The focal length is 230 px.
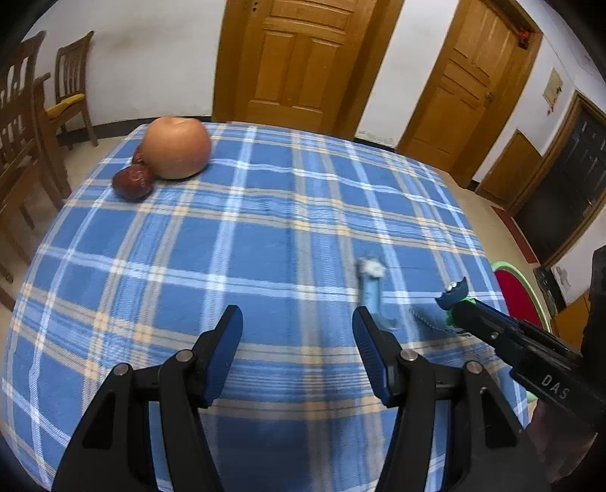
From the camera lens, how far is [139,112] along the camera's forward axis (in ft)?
3.613

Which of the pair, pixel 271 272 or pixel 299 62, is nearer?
pixel 271 272

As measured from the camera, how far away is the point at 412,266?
0.682ft

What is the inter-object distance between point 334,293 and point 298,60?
1.648 metres

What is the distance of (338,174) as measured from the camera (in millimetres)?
274

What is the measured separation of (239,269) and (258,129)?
0.807 feet

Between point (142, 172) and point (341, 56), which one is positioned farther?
point (341, 56)

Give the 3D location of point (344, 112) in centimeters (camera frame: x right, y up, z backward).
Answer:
(31.4, 98.2, -142.5)

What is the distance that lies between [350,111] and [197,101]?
100.8 centimetres

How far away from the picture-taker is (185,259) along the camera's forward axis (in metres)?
0.162

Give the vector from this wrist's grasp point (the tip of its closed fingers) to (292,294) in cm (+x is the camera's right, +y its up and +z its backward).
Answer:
(-0.5, 0.3, -3.4)

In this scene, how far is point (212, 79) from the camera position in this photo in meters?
1.055

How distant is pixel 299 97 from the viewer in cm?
140.3

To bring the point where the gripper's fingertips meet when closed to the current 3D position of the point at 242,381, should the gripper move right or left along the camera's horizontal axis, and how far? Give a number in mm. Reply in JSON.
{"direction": "left", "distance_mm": 34}

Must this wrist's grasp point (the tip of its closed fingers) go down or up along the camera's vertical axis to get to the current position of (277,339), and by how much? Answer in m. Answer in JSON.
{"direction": "down", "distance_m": 0.023}

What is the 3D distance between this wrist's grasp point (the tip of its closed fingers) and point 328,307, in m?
0.040

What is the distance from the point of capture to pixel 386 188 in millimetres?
281

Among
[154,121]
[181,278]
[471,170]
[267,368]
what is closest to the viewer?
[267,368]

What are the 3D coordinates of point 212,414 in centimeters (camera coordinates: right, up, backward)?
(-5.1, -9.5, -10.3)

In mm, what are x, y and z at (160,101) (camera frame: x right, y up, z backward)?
(-922, 977, -1090)

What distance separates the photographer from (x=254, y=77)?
4.121ft

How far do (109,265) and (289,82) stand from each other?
1663 mm

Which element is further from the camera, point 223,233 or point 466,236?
point 466,236

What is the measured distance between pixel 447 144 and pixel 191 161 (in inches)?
89.77

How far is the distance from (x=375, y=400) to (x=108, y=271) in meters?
0.219

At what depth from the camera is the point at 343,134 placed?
147.0cm

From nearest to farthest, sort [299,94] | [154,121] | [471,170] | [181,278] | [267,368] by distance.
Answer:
[267,368], [181,278], [154,121], [299,94], [471,170]
